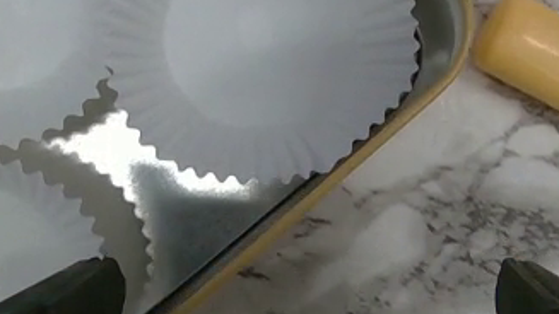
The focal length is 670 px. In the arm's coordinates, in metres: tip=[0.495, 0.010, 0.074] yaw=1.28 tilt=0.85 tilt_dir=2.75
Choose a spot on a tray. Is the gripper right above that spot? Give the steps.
Tray: at (212, 226)
Spot straight below the gripper: (295, 249)
Offset right in the image ≈ -0.024 m
Offset up in the image ≈ 0.008 m
Image right, in the arm's axes = (cos(yaw), sin(yaw)) = (cos(1.28), sin(1.28)) = (0.287, 0.958)
Image up, in the arm's axes = (-sin(yaw), cos(yaw)) = (-0.958, 0.287)
Move = offset right * image right + offset up * image up = -0.024 * (0.287, 0.958) + 0.008 * (-0.958, 0.287) = (-0.015, -0.021) m
New position = tip + move = (0.495, 0.010) + (-0.015, -0.021) = (0.480, -0.011) m
Distance to move = sqrt((-0.015)^2 + (-0.021)^2) = 0.026 m
Lined up (within 0.02 m)? 0.026 >= 0.02, so no
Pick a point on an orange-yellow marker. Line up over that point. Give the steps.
Orange-yellow marker: at (530, 46)
Spot straight below the gripper: (295, 249)
Offset right in the image ≈ 0.064 m
Offset up in the image ≈ 0.058 m
Image right, in the arm's axes = (cos(yaw), sin(yaw)) = (cos(1.28), sin(1.28)) = (0.287, 0.958)
Image up, in the arm's axes = (-sin(yaw), cos(yaw)) = (-0.958, 0.287)
Move = offset right * image right + offset up * image up = 0.064 * (0.287, 0.958) + 0.058 * (-0.958, 0.287) = (-0.037, 0.078) m
New position = tip + move = (0.495, 0.010) + (-0.037, 0.078) = (0.458, 0.088) m
Distance to move = sqrt((-0.037)^2 + 0.078^2) = 0.086 m
Lined up to begin with (within 0.02 m)? 0.086 >= 0.02, so no
